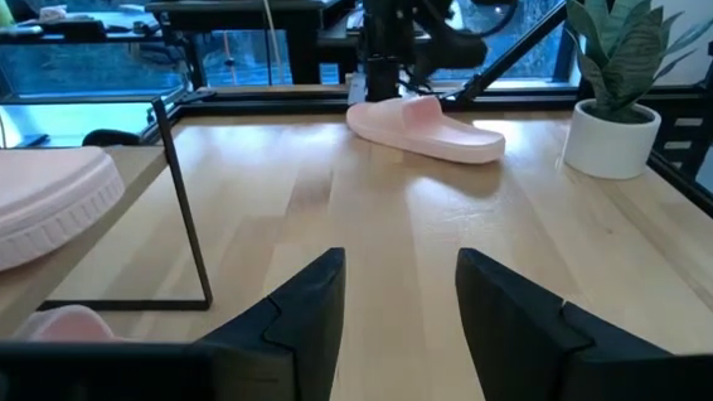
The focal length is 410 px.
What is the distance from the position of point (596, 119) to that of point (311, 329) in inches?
21.00

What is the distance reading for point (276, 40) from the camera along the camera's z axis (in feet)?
3.255

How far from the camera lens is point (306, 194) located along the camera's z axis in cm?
50.3

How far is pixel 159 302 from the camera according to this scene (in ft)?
1.175

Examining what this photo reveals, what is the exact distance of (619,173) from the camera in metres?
0.504

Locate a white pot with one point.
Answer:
[609, 140]

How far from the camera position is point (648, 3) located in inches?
17.10

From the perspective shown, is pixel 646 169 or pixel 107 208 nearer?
pixel 107 208

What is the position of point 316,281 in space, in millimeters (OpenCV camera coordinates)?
(-8, 16, 82)

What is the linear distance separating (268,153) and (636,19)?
49.0cm

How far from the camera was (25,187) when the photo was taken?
17.0 centimetres

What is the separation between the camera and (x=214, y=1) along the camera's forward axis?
967 mm

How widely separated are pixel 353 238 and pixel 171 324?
18.3 centimetres

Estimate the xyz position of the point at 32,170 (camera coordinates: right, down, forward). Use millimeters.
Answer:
(-147, -13, 186)

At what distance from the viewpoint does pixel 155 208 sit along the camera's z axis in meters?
0.492

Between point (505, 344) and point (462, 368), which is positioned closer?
point (505, 344)

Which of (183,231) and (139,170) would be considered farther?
(183,231)

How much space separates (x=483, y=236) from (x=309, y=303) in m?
0.375
